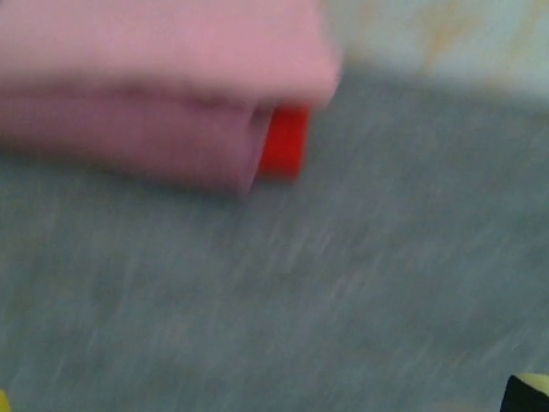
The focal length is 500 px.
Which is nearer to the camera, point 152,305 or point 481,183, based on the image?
point 152,305

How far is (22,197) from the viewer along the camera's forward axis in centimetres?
31.3

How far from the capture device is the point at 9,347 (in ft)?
0.812

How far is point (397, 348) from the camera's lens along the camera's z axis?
280 millimetres

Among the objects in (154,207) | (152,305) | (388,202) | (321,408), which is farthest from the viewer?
(388,202)

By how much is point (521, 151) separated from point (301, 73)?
0.216 m

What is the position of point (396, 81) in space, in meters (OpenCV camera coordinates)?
(0.110, -0.113, 0.459)

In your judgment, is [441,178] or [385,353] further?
[441,178]

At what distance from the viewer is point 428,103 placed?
17.44 inches

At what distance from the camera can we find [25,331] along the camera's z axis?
0.835 feet

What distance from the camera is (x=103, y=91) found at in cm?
31.2

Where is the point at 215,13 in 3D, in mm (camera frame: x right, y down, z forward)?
(-42, -136, 351)

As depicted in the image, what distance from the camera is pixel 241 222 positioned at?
324 mm

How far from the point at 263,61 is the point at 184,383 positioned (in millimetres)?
199

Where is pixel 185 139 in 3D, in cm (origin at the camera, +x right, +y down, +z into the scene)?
(-5.5, -4.1, 30.4)

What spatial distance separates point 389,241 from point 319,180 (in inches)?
2.64

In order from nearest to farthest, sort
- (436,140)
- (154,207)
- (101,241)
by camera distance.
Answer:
(101,241) < (154,207) < (436,140)

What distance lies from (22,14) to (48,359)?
0.220 metres

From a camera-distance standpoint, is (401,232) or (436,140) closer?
(401,232)

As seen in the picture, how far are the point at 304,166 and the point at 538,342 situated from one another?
0.613ft

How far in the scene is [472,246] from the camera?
1.113 feet

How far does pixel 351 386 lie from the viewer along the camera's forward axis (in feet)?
0.857

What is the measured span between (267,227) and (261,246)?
16mm
